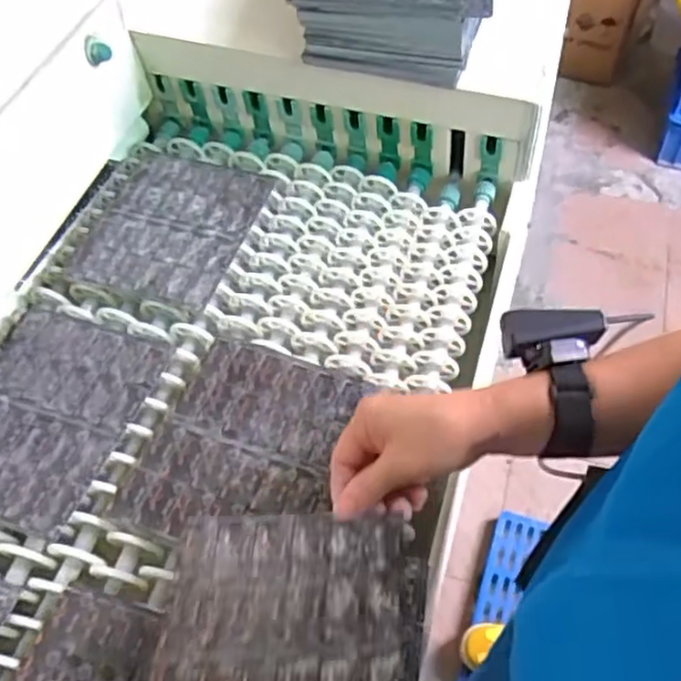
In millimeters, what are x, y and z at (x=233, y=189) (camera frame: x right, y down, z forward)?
(-103, -152, 711)

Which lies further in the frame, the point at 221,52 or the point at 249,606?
the point at 221,52

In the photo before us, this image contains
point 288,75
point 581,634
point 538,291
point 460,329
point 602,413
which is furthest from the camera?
point 538,291

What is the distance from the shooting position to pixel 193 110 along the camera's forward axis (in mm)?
782

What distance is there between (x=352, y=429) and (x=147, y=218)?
345 mm

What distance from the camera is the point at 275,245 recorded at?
0.682 metres

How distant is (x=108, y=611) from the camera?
0.504 meters

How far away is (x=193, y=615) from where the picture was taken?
443 mm

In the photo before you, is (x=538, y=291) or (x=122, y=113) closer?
(x=122, y=113)

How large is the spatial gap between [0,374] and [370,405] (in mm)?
333

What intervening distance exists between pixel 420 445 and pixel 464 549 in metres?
1.065

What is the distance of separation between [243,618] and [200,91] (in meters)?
0.541

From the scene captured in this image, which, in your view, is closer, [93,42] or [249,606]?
[249,606]

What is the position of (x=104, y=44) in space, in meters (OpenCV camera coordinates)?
(-0.218, -0.282, 0.686)

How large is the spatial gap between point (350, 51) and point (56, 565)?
0.487 m

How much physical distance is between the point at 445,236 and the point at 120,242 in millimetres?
305

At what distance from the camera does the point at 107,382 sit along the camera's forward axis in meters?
0.604

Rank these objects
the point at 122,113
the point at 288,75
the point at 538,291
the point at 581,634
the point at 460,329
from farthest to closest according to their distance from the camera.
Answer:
1. the point at 538,291
2. the point at 122,113
3. the point at 288,75
4. the point at 460,329
5. the point at 581,634

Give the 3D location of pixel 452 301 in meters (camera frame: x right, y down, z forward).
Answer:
(0.106, -0.037, 0.635)

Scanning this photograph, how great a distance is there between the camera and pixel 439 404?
0.455 m

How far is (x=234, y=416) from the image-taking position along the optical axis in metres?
0.575

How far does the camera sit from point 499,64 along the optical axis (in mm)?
807

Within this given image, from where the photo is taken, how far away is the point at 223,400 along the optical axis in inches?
23.00
